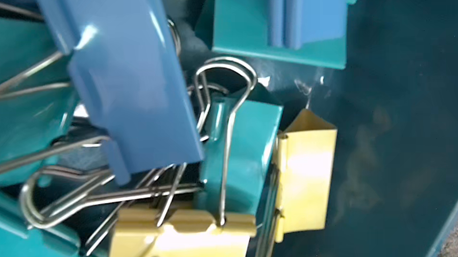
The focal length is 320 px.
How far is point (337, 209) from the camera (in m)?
0.144
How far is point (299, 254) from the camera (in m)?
0.155
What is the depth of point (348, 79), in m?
0.129
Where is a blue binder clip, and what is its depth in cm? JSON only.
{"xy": [103, 11], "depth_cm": 7.4}
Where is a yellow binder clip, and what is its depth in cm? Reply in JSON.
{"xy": [307, 139], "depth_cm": 12.8}
